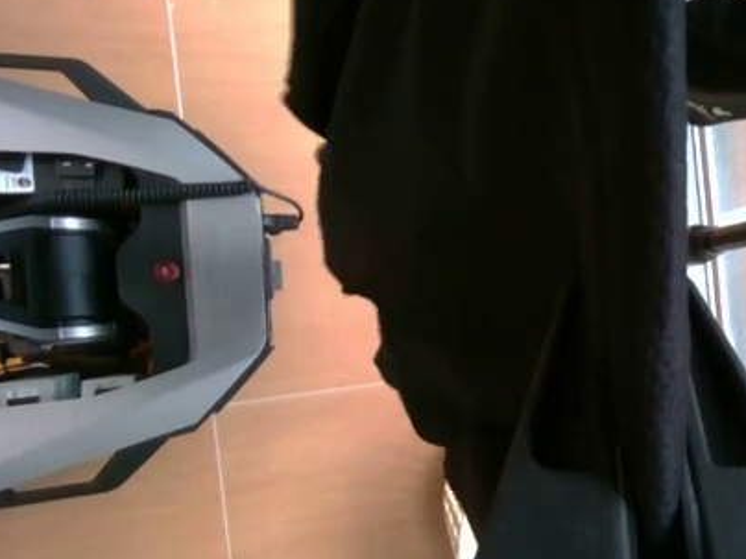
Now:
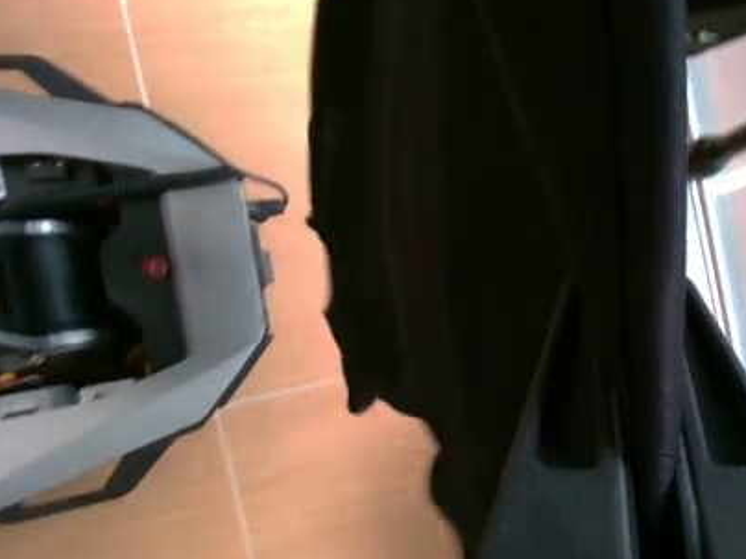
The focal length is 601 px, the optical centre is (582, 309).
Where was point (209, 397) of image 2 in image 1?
[207, 401]
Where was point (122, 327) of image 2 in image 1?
[131, 325]
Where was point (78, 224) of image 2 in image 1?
[101, 222]
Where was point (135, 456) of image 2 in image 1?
[127, 453]
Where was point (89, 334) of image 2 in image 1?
[98, 330]
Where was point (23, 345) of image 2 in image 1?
[32, 336]
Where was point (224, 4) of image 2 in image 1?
[261, 13]
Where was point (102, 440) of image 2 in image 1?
[103, 433]
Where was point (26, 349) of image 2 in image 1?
[35, 339]
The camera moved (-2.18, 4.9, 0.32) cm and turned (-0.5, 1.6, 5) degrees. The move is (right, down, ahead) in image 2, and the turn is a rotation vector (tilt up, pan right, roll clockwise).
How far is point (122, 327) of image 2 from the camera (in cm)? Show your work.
Match in image 1: (131, 325)
Lens distortion: too large to triangulate
Depth ≈ 86.6 cm
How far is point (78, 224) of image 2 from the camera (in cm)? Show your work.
Match in image 1: (101, 222)
Lens distortion: too large to triangulate
Depth ≈ 83.5 cm
